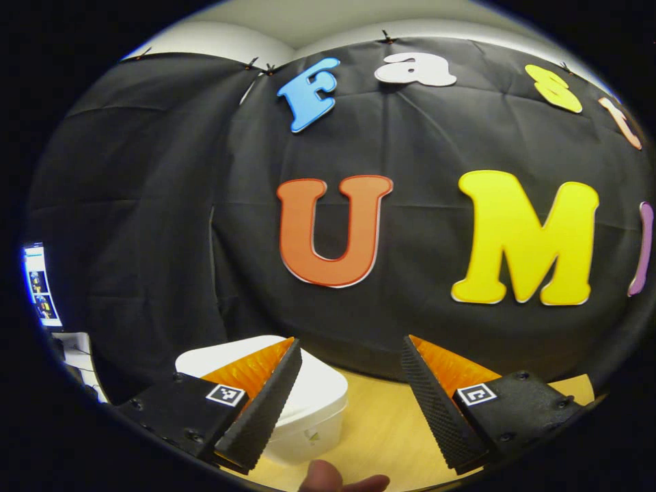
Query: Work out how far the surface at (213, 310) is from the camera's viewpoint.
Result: 702 millimeters
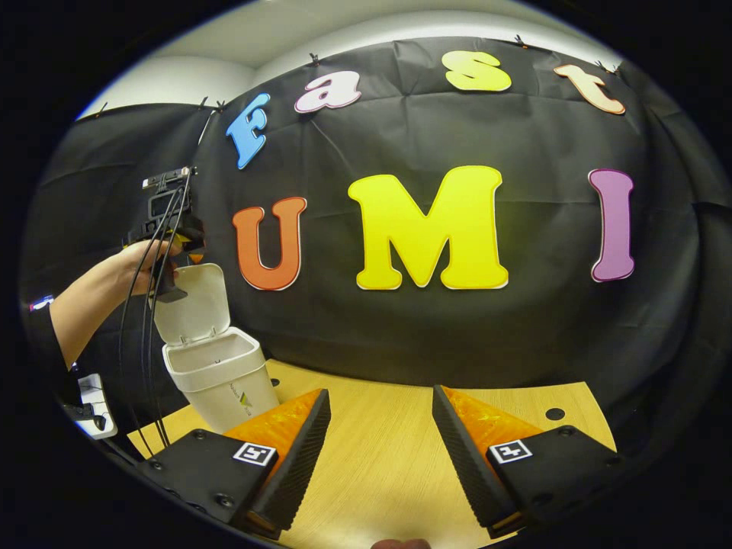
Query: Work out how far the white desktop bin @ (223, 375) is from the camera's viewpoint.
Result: 337 millimeters
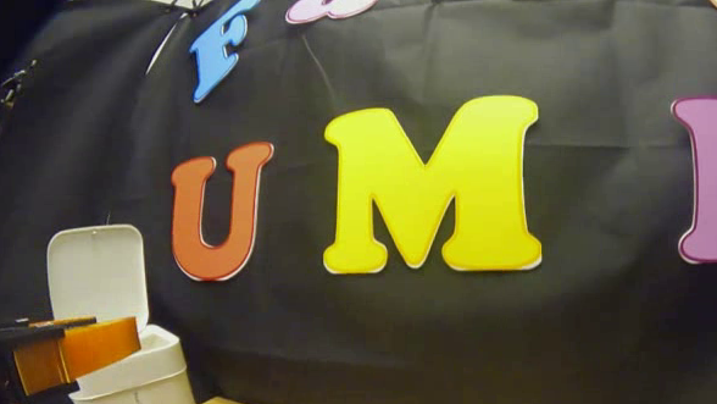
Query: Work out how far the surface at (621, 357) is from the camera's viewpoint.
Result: 445 millimeters
